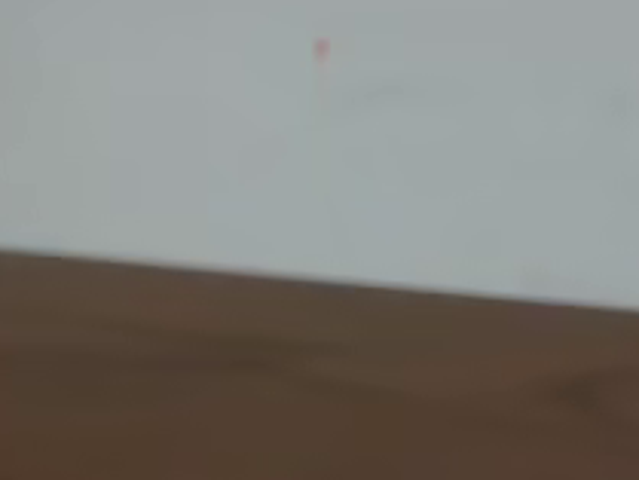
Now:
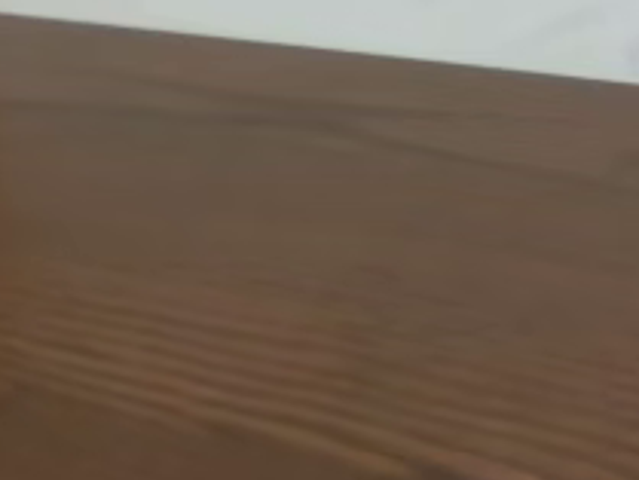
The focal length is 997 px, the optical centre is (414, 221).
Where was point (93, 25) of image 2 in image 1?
[27, 253]
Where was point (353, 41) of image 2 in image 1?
[276, 265]
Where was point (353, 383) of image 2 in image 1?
out of view
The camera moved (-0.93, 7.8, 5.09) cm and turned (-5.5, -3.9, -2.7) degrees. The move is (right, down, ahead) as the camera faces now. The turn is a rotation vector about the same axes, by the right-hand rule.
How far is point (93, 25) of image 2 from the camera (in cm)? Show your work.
In image 1: (27, 253)
Lens distortion: small
Corrected for the turn = (27, 253) rotated by (5.5, 3.9, 2.7) degrees = (104, 141)
Shift in y = 141 − 25 = 116 px
Pixels from centre = 141 − 221 = -80 px
Depth = (focal length × move down − pixels from centre × move ahead) ÷ shift = (997 × 7.8 − (-80) × 5.09) ÷ 116 = (7776.6 − (-407.2)) ÷ 116 = 8183.8 ÷ 116 = 70.5 cm
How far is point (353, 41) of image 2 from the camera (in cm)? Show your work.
In image 1: (276, 265)
Lens distortion: small
Corrected for the turn = (276, 265) rotated by (5.5, 3.9, 2.7) degrees = (345, 164)
Shift in y = 164 − 41 = 123 px
Pixels from centre = 164 − 221 = -57 px
Depth = (focal length × move down − pixels from centre × move ahead) ÷ shift = (997 × 7.8 − (-57) × 5.09) ÷ 123 = (7776.6 − (-290.13)) ÷ 123 = 8066.73 ÷ 123 = 65.6 cm
